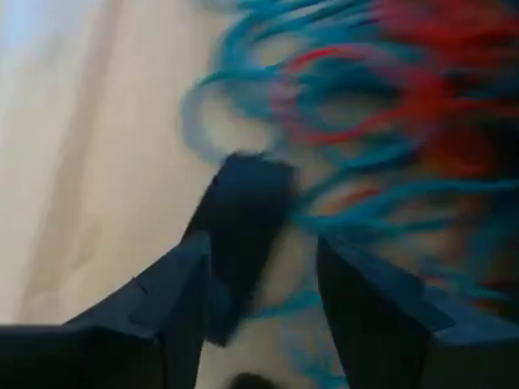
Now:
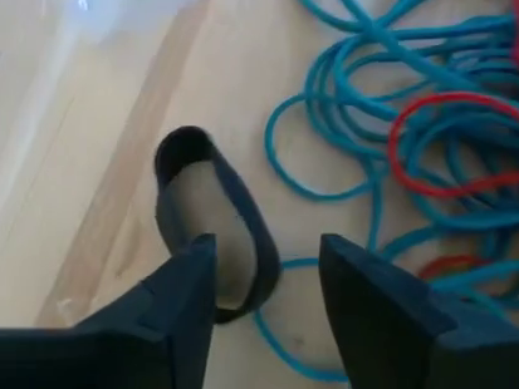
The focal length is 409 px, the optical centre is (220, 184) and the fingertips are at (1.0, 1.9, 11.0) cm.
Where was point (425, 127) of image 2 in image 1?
[317, 83]
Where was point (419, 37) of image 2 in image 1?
[305, 4]
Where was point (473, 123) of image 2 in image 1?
[355, 72]
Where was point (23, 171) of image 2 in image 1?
out of view
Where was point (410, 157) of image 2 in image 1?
[308, 112]
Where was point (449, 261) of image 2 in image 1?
[357, 197]
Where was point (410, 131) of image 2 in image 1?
[306, 89]
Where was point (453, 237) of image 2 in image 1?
[357, 175]
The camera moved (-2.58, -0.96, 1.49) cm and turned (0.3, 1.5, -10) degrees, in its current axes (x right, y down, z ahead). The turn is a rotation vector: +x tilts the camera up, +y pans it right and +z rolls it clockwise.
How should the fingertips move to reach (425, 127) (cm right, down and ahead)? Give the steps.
In image 1: (317, 83)
Lens distortion: small
With the camera's turn undone = (317, 83) rotated by (-0.3, -1.5, 10) degrees = (321, 103)
Shift in x = 321 - 425 = -104 px
Pixels from centre = 321 - 220 = 101 px
Depth = (focal length · move right - pixels from centre · move ahead) / shift = (409 · (-2.58) - 101 · 1.49) / (-104) = (-1055.22 - 150.49) / (-104) = -1205.71 / (-104) = 11.6 cm
Right of the camera = (x - centre x) · depth / focal length = (425 - 220) · 11.6 / 409 = 5.8 cm
Down from the camera = (y - centre y) · depth / focal length = (127 - 184) · 11.6 / 409 = -1.6 cm
Offset = (right, down, depth) - fingertips = (5.8, -1.6, 11.6) - (1.0, 1.9, 11.0) = (4.8, -3.5, 0.6) cm
Would closing now pinch that exact spot? no
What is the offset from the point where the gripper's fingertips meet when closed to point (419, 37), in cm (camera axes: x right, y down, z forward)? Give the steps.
In image 1: (305, 4)
Lens distortion: small
With the camera's turn undone = (305, 4) rotated by (-0.3, -1.5, 10) degrees = (323, 24)
Shift in x = 323 - 419 = -96 px
Pixels from centre = 323 - 220 = 103 px
Depth = (focal length · move right - pixels from centre · move ahead) / shift = (409 · (-2.58) - 103 · 1.49) / (-96) = (-1055.22 - 153.47) / (-96) = -1208.69 / (-96) = 12.6 cm
Right of the camera = (x - centre x) · depth / focal length = (419 - 220) · 12.6 / 409 = 6.1 cm
Down from the camera = (y - centre y) · depth / focal length = (37 - 184) · 12.6 / 409 = -4.5 cm
Offset = (right, down, depth) - fingertips = (6.1, -4.5, 12.6) - (1.0, 1.9, 11.0) = (5.1, -6.4, 1.6) cm
Would closing now pinch that exact spot? no
